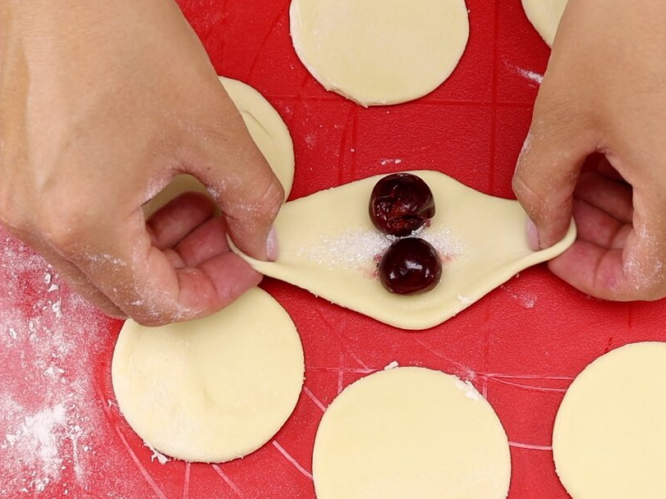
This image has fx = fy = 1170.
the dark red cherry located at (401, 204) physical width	23 mm.
